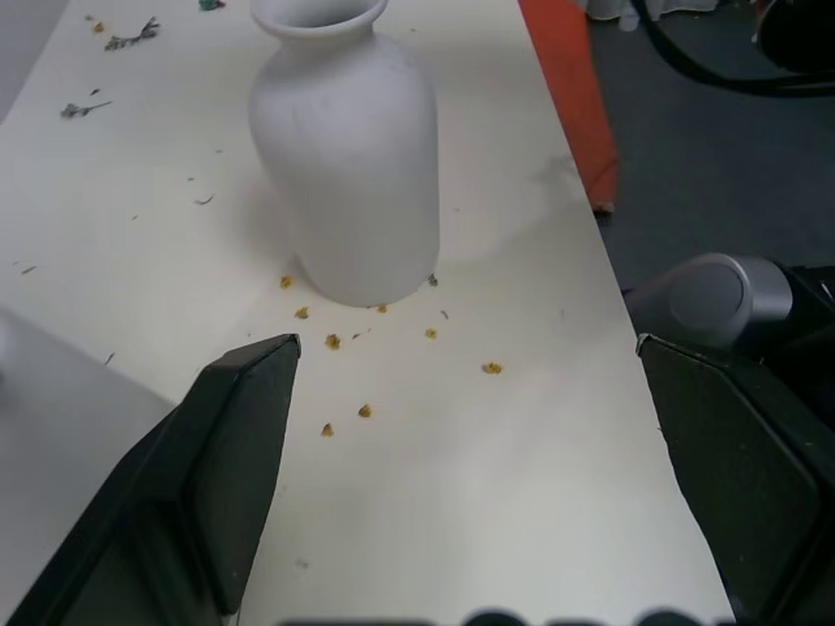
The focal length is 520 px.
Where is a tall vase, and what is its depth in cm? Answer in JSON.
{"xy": [343, 118], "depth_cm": 17.9}
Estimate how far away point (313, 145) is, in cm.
18.3
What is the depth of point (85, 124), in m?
0.359
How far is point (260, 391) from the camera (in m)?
0.082
